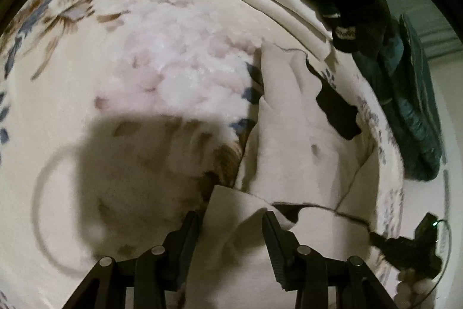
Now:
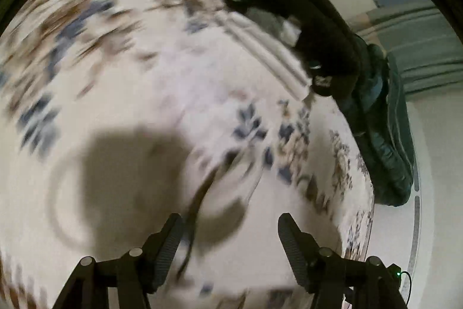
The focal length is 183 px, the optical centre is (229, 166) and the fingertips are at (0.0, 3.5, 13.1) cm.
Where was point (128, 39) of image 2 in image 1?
[91, 6]
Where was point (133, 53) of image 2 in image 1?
[98, 17]
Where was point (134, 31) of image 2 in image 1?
out of view
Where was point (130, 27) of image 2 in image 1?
out of view
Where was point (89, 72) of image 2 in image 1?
[44, 51]
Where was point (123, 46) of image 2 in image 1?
[84, 14]
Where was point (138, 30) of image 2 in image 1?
out of view
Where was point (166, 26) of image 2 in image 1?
out of view
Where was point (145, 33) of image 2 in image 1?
out of view
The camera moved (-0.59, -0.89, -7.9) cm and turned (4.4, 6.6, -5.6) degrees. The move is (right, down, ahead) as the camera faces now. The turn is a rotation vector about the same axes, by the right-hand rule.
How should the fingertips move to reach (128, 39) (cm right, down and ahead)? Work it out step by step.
Match in image 1: (91, 6)
Lens distortion: too large to triangulate
Estimated depth ≈ 15.9 cm
Right of the camera ≈ -12.7 cm
Down from the camera ≈ -15.9 cm
From the fingertips = (right, down, depth) - fingertips = (-12.7, -15.9, 15.9) - (0.0, 3.5, 13.1) = (-12.7, -19.4, 2.8) cm
Between the fingers? no
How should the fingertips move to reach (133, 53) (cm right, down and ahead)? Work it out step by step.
Match in image 1: (98, 17)
Lens distortion: too large to triangulate
Estimated depth ≈ 16.5 cm
Right of the camera ≈ -11.5 cm
Down from the camera ≈ -13.5 cm
From the fingertips = (right, down, depth) - fingertips = (-11.5, -13.5, 16.5) - (0.0, 3.5, 13.1) = (-11.5, -17.0, 3.4) cm
Between the fingers? no
